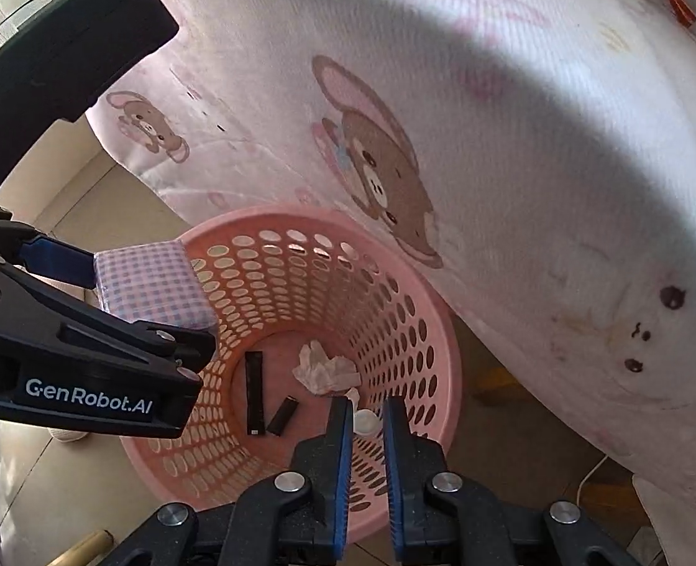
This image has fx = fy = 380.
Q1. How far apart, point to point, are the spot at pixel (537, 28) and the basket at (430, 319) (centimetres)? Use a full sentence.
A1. The spot at pixel (537, 28) and the basket at (430, 319) sit about 22.4 cm from each other.

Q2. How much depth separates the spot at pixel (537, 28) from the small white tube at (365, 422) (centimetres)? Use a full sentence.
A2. From the viewpoint, the small white tube at (365, 422) is farther than the spot at pixel (537, 28) by approximately 6.7 cm.

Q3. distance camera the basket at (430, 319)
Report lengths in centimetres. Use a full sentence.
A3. From where the picture was taken, the basket at (430, 319) is about 26.9 cm away.

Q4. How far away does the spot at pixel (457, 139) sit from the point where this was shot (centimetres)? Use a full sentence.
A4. The distance from the camera to the spot at pixel (457, 139) is 7.7 cm.

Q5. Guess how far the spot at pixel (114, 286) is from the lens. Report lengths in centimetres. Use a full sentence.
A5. The spot at pixel (114, 286) appears at a camera distance of 15.7 cm.

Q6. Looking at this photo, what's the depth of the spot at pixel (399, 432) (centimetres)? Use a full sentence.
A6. The depth at the spot at pixel (399, 432) is 9.8 cm.

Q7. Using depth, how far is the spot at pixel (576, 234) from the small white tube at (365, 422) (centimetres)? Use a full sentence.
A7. The distance of the spot at pixel (576, 234) from the small white tube at (365, 422) is about 9.4 cm.

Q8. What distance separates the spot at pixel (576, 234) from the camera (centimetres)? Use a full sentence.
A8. The spot at pixel (576, 234) has a depth from the camera of 7.1 cm.

